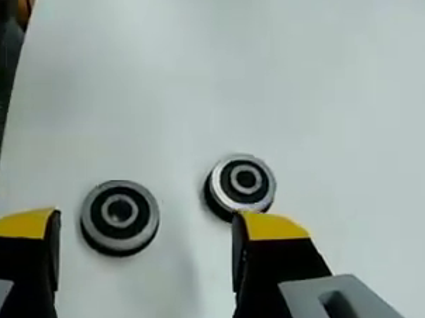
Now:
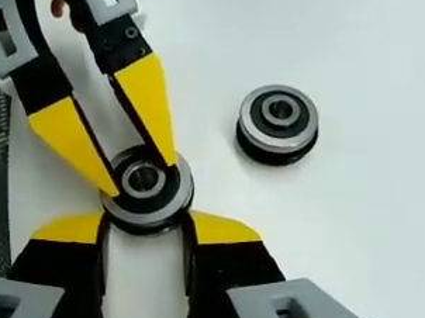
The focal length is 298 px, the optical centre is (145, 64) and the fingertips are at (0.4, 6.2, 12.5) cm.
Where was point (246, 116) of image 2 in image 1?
[216, 176]
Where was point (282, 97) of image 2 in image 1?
[250, 168]
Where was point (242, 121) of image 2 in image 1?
[211, 179]
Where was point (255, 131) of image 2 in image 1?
[220, 192]
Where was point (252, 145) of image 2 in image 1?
[215, 202]
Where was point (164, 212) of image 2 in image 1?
[132, 242]
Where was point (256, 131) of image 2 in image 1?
[221, 192]
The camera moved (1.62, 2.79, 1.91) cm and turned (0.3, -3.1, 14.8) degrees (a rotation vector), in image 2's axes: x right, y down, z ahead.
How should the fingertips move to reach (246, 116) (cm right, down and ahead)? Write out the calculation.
Same point in image 1: (216, 176)
Lens distortion: too large to triangulate
Depth ~ 14.2 cm
Right of the camera ~ 5.1 cm
Down from the camera ~ 2.6 cm
From the fingertips = (right, down, depth) - fingertips = (5.1, 2.6, 14.2) - (0.4, 6.2, 12.5) = (4.7, -3.6, 1.7) cm
Would the fingertips close on that exact spot? no
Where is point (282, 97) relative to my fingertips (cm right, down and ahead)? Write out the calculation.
Same point in image 1: (250, 168)
Lens distortion: too large to triangulate
Depth ~ 14.2 cm
Right of the camera ~ 7.1 cm
Down from the camera ~ 1.7 cm
From the fingertips = (right, down, depth) - fingertips = (7.1, 1.7, 14.2) - (0.4, 6.2, 12.5) = (6.7, -4.5, 1.7) cm
Would the fingertips close on that exact spot? no
